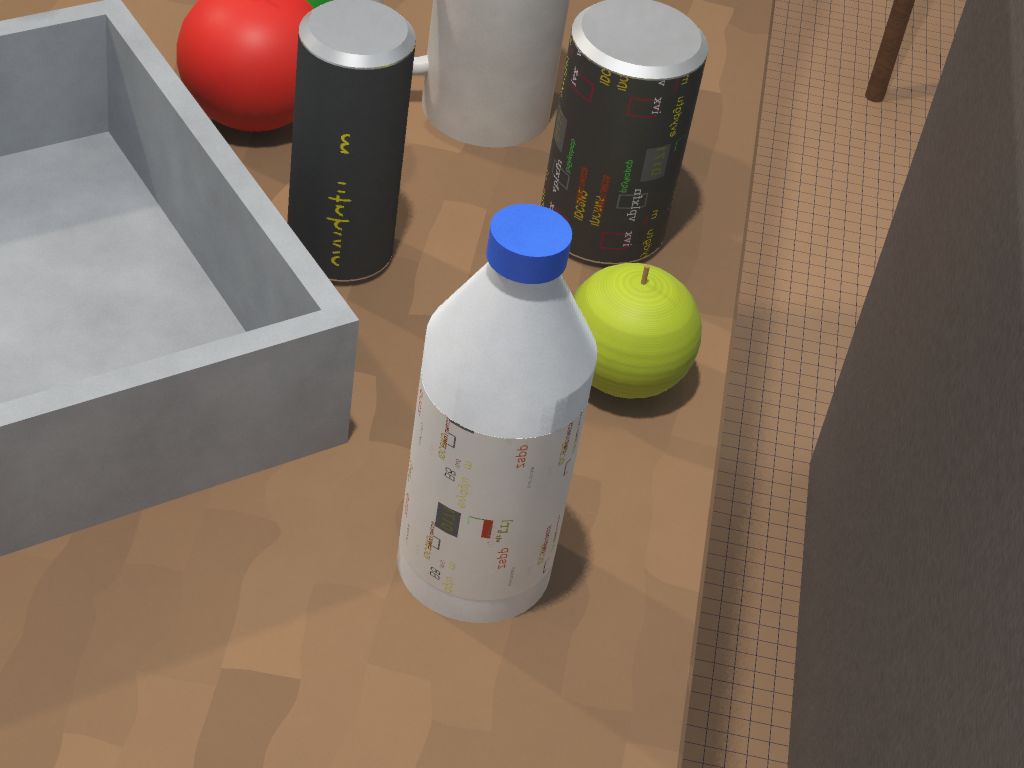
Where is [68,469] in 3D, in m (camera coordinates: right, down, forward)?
(-0.180, 0.035, 0.781)

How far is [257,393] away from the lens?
0.811 meters

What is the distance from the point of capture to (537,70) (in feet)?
3.321

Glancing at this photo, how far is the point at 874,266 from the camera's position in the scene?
251.8 centimetres

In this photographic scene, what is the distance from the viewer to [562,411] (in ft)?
2.378

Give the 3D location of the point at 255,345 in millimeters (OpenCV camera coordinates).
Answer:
(-106, -16, 795)

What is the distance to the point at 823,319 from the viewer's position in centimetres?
242.8

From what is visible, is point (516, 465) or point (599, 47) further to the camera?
point (599, 47)

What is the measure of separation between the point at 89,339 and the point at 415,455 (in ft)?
0.676

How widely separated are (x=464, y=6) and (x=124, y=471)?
1.064 ft

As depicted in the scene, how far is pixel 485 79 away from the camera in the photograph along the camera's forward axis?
100.7 cm

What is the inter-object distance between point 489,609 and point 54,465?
0.186m

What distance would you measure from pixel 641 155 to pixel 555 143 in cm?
4.9

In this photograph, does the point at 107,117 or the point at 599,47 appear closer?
the point at 599,47

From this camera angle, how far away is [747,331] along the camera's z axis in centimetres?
239.3

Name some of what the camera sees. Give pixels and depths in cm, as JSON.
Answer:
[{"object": "bottle", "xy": [497, 426], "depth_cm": 72.1}]

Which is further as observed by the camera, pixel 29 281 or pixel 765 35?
pixel 765 35

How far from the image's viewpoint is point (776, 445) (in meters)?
2.253
